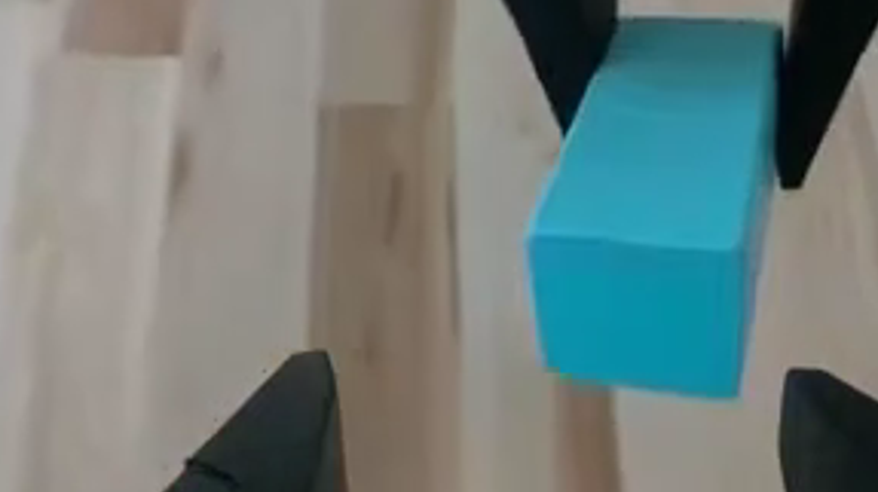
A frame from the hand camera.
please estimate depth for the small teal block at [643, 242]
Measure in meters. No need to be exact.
The small teal block at [643, 242] is at a depth of 0.14 m.

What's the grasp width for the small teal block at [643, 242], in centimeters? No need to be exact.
To fit around the small teal block at [643, 242], the fingers should spread 3 cm.

